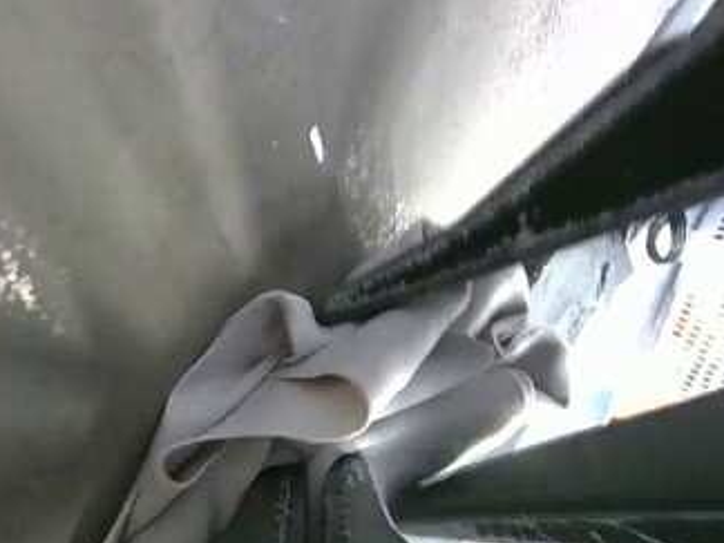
Compute the depth of point x=18, y=199 in camera coordinates.
1. 8.4 cm 2. 13.1 cm
Answer: 1. 8.4 cm
How far from the camera would you say point x=108, y=501 is?
1. 12.0 cm 2. 37.5 cm 3. 21.2 cm 4. 66.3 cm
Answer: 1. 12.0 cm
How far is point x=18, y=199 to point x=606, y=117?
1. 6.9 cm 2. 11.9 cm
Answer: 1. 6.9 cm
Ranking point x=211, y=90 and point x=468, y=349 by distance from the camera, which comes out farther?
1. point x=468, y=349 2. point x=211, y=90
Answer: 1. point x=468, y=349
Give the depth of point x=606, y=117 relative to the camera.
1. 1.8 cm 2. 11.0 cm 3. 3.3 cm 4. 6.1 cm
Answer: 2. 11.0 cm
Is point x=117, y=291 nearer to the point the photo was taken from than point x=707, y=401?
1. Yes 2. No
Answer: 1. Yes
